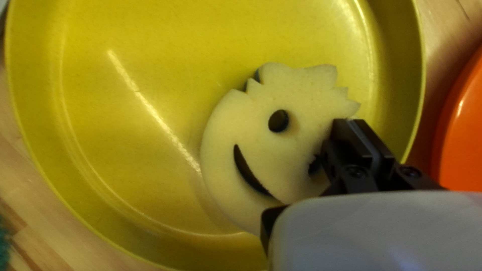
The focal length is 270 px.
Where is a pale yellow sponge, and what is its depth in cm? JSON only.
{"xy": [301, 141], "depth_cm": 15.6}
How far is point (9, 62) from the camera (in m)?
0.155
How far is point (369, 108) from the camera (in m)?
0.187
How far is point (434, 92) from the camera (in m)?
0.189
